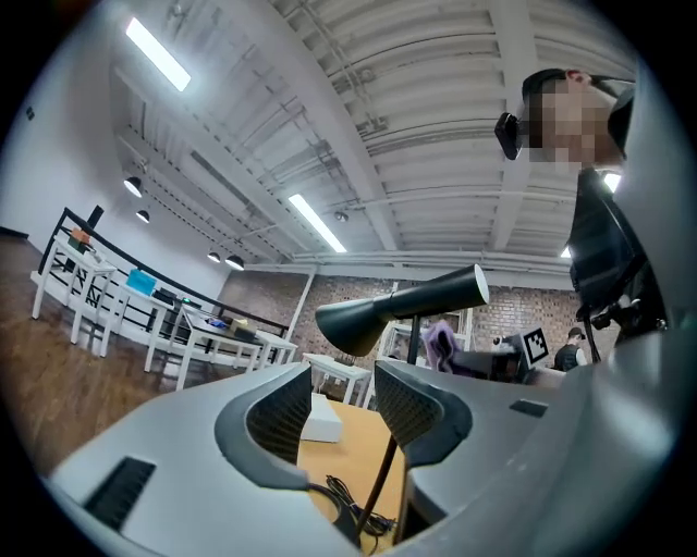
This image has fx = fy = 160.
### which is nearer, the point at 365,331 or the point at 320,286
The point at 365,331 is closer to the camera.

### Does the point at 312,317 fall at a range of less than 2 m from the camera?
No

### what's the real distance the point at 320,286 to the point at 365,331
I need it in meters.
My estimate is 3.37 m.

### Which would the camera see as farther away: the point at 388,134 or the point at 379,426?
The more distant is the point at 388,134.

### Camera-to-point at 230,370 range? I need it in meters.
Maybe 2.02 m.

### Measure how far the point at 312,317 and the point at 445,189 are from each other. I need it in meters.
About 3.13 m.

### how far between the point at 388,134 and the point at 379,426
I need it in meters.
They're about 2.27 m apart.

